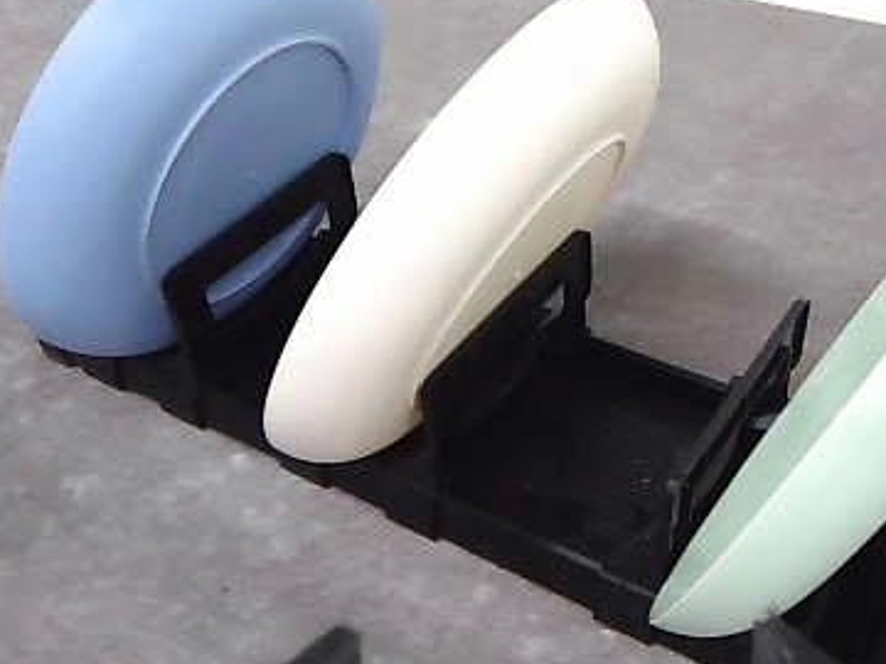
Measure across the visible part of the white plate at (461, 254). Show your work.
True size ≈ 18.5 cm
Edge pixels: (274, 444), (650, 15)
Apparent size = √((650 - 274)² + (444 - 15)²) = 570 px
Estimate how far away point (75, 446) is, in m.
0.47
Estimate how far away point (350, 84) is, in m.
0.47
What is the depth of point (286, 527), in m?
0.43
